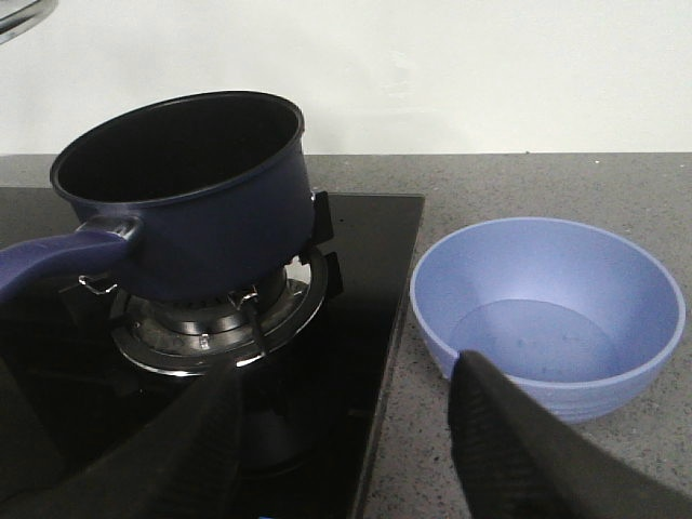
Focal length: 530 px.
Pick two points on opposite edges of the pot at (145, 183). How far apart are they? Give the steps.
True size ≈ 16.0 cm
Edges: (62, 196), (311, 196)
Apparent size = 311 - 62 = 249 px
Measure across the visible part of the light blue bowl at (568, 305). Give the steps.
True size ≈ 14.8 cm
Edges: (417, 264), (668, 356)
Apparent size = √((668 - 417)² + (356 - 264)²) = 267 px
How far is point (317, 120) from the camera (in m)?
0.636
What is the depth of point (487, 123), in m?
0.594
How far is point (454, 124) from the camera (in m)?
0.603
